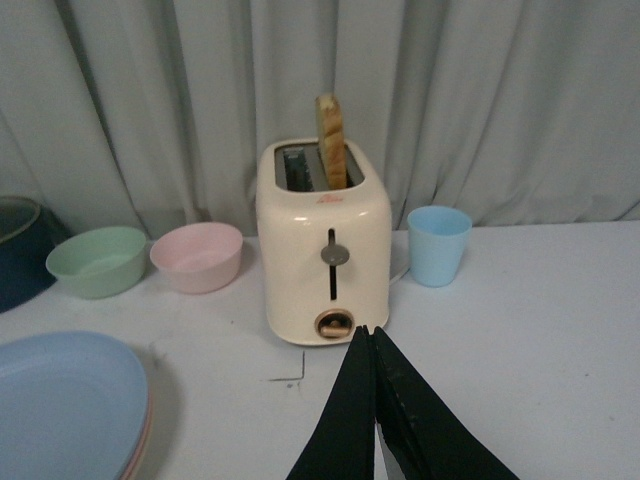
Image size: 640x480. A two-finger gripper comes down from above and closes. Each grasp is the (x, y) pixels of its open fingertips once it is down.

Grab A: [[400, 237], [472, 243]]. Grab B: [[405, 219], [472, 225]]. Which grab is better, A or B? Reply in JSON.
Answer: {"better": "A", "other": "slips"}

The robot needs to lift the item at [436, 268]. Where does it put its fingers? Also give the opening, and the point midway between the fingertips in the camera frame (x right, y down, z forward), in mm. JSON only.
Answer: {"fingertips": [[400, 235], [473, 245]], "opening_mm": 90, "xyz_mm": [146, -6, 506]}

